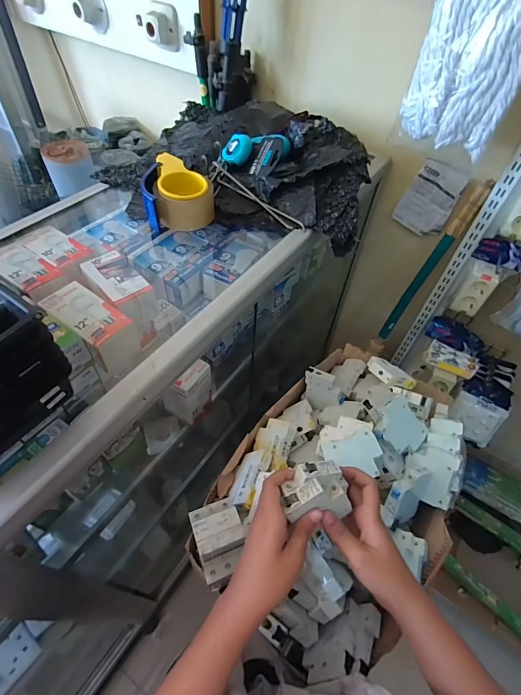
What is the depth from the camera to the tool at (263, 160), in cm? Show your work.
Edge pixels: (220, 153), (288, 154)
Actual span parallel to the image plane ≈ 12.5 cm
Apparent span = sqrt((288 - 220)^2 + (154 - 153)^2) = 68 px
Focal length ≈ 350 px
Distance = focal length * actual span / apparent span = 350 * 12.5 / 68 = 64.3 cm
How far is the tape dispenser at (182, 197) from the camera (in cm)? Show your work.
Edge pixels: (175, 156), (175, 231)
Actual span parallel to the image plane ≈ 12.9 cm
Apparent span = 231 - 156 = 75 px
Distance = focal length * actual span / apparent span = 350 * 12.9 / 75 = 60.2 cm
